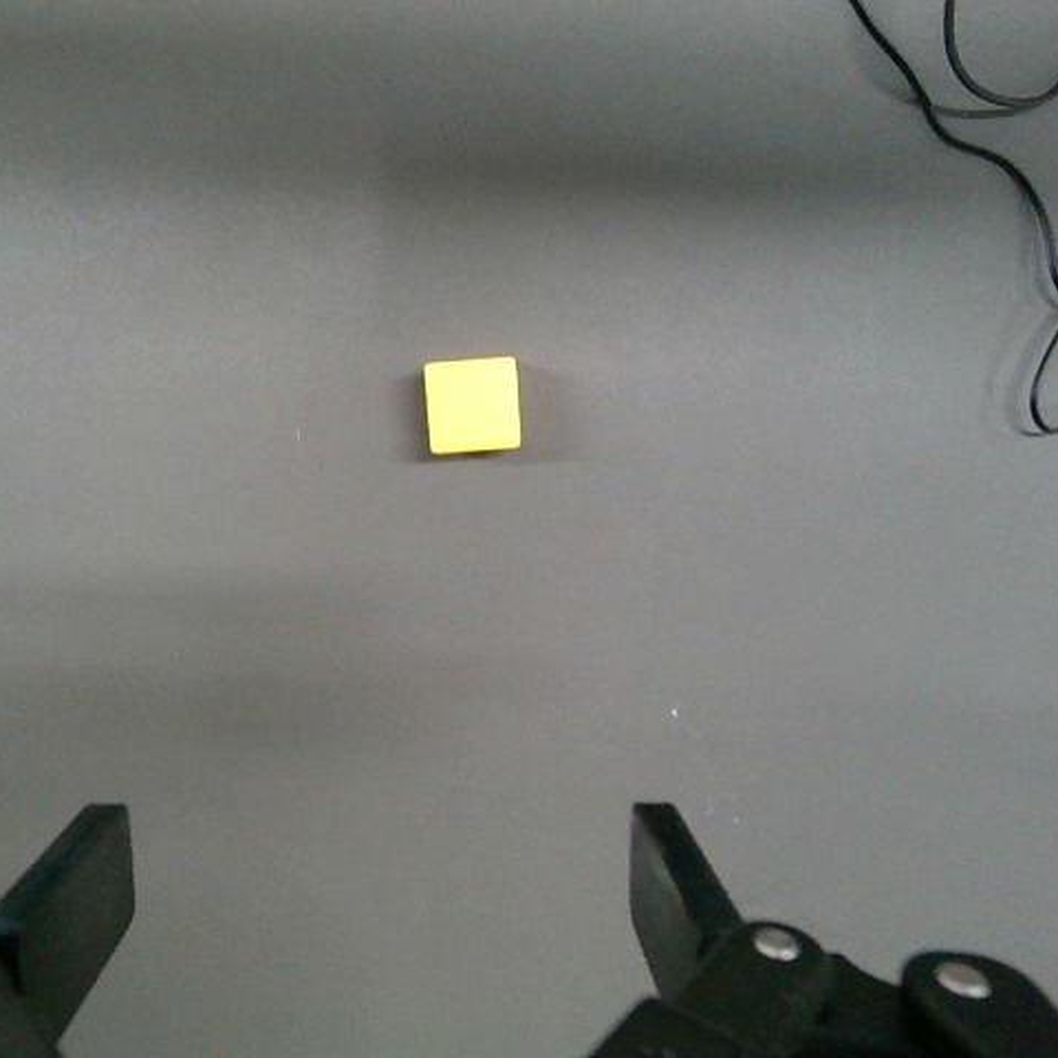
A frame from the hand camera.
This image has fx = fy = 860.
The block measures 5 cm across.
